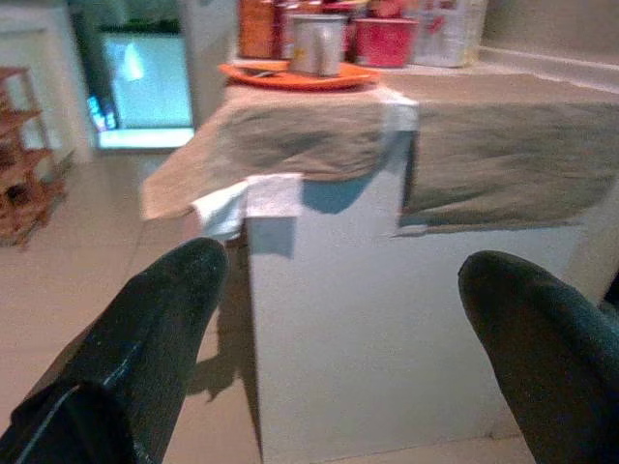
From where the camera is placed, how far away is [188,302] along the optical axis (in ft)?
0.26

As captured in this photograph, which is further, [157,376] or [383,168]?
[383,168]

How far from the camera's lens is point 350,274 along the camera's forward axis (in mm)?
561

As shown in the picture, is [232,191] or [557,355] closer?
[557,355]

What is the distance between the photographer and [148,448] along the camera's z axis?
66 mm

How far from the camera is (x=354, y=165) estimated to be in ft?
1.49

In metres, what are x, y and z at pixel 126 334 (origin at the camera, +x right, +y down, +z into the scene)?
(-0.030, 0.016, 0.062)

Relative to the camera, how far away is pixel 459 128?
45.6cm

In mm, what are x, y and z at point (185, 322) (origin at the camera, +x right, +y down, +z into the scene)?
(-25, 18, 78)

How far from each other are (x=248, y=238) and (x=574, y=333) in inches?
18.00

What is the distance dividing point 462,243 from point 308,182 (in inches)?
9.85

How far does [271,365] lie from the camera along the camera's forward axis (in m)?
0.63

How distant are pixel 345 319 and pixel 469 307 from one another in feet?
1.70

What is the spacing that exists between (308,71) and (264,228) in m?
0.24

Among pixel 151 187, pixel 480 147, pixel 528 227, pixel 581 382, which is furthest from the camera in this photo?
pixel 528 227

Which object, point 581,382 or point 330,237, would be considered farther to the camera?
point 330,237

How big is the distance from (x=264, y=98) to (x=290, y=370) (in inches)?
17.08

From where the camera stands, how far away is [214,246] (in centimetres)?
9.8

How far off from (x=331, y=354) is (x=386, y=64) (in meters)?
0.52

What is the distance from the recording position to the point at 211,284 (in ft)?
0.31

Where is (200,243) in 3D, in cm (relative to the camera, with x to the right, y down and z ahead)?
(-2.8, 0.2, 9.7)

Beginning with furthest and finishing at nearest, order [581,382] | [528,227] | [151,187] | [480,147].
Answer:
[528,227] → [480,147] → [151,187] → [581,382]

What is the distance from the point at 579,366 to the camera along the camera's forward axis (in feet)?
0.21
